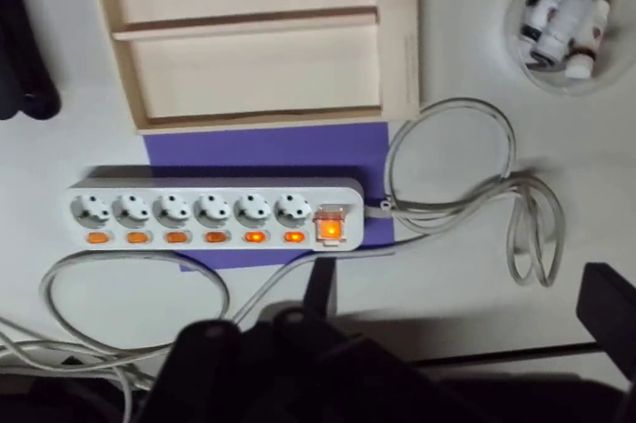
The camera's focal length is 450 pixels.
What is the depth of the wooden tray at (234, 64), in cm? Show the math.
True size ≈ 28.6 cm
Edges: (118, 66), (417, 66)
Size in pixels = 417 − 118 = 299 px
Depth = focal length × true size ÷ size in pixels = 450 × 28.6 ÷ 299 = 43.0 cm
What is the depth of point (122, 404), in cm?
60.3
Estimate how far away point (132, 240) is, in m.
0.495
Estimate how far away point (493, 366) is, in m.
0.618
